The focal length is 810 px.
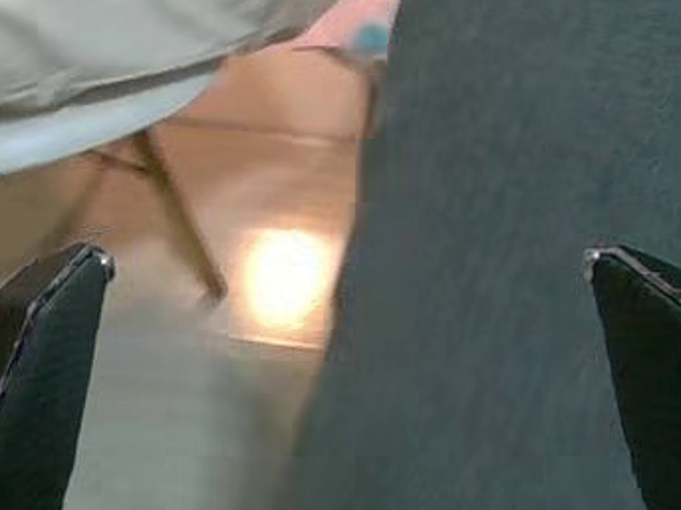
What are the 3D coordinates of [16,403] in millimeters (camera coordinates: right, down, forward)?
(-31, 14, 80)

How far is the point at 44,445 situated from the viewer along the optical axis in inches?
3.43

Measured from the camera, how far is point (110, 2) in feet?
2.015

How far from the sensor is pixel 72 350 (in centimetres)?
9.8

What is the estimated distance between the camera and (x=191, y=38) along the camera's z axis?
65.7 cm

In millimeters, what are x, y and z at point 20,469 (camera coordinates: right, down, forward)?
(-31, 21, 81)

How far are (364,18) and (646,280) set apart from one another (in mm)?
531

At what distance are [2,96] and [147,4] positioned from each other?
5.24 inches

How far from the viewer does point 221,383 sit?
100.4cm

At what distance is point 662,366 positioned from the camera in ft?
0.317

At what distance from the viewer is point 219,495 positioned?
920mm

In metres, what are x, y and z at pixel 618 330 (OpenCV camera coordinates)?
(0.036, 0.009, 0.109)

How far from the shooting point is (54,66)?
0.606 meters

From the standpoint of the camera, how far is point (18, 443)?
8.0 cm
